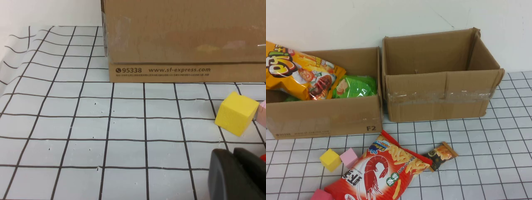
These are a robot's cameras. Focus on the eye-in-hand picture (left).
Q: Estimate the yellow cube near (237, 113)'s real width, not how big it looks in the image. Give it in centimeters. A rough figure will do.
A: 4
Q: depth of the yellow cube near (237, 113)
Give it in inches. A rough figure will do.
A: 13
